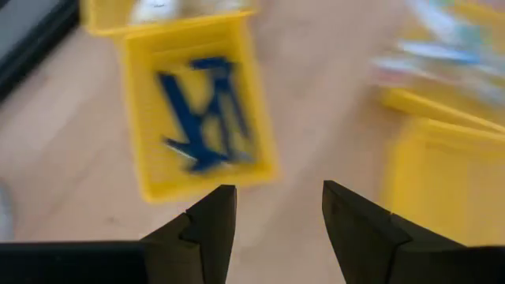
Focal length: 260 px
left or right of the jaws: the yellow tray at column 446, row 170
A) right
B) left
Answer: A) right
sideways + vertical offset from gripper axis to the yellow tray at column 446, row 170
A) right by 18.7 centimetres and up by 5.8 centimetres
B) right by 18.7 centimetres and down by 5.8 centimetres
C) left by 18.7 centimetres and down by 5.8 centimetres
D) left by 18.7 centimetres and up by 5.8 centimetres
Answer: B) right by 18.7 centimetres and down by 5.8 centimetres
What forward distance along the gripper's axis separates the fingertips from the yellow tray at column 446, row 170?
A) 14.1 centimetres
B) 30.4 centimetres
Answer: A) 14.1 centimetres
